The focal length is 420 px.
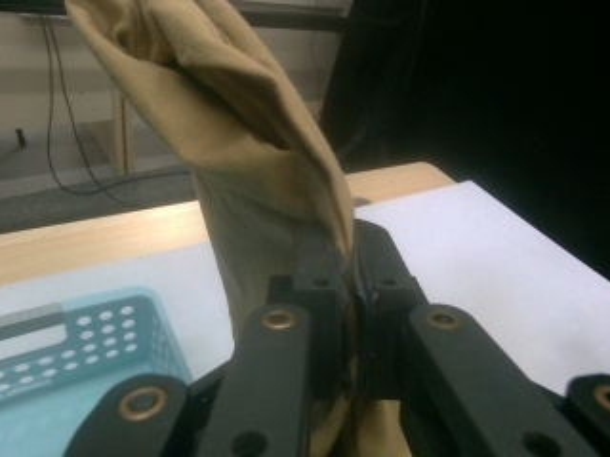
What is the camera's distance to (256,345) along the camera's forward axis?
0.210 ft

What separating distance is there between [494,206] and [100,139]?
1.505m

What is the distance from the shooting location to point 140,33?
3.87 inches

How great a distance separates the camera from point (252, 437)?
0.048 meters

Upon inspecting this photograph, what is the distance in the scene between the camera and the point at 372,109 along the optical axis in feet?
5.194

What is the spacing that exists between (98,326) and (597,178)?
3.547 feet

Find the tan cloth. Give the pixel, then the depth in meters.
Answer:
[250,143], 0.102 meters

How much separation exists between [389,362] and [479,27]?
1.391 meters

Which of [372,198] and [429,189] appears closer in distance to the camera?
[372,198]

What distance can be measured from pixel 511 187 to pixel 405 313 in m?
1.228

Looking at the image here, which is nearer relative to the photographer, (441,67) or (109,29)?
(109,29)

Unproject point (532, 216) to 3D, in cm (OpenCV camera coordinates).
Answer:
(61.1, -3.3, 111.6)

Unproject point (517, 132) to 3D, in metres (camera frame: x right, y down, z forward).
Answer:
(0.582, -0.264, 1.138)

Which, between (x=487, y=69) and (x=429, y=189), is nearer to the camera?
(x=429, y=189)

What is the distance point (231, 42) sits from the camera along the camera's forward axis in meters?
0.097

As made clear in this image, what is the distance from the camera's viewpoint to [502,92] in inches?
46.32

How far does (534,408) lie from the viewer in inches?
2.02

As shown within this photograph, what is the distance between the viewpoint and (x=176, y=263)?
45.2 centimetres
